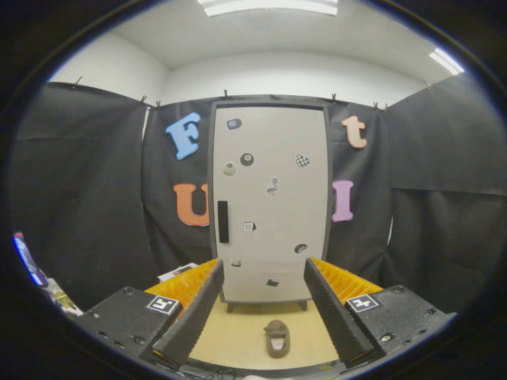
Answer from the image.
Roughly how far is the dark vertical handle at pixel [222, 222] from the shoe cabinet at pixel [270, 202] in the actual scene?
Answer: 164 mm.
